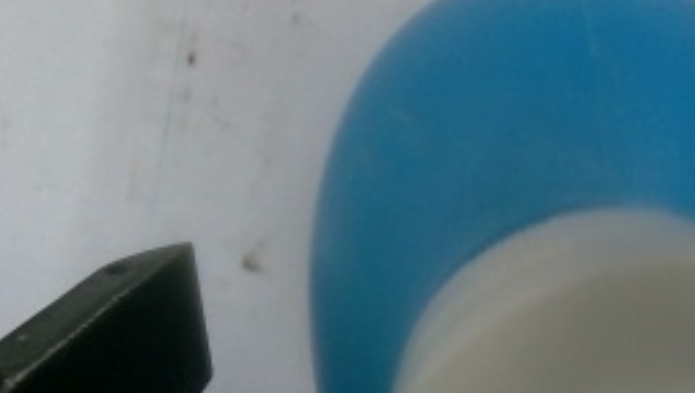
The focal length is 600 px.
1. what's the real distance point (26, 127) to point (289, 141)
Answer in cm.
9.6 centimeters
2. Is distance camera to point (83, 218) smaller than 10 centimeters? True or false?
False
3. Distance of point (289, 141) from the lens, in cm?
22.1 centimeters
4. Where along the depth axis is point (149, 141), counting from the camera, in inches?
9.0 inches
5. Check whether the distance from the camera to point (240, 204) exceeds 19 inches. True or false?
False
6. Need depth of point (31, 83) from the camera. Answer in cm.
23.3 centimeters
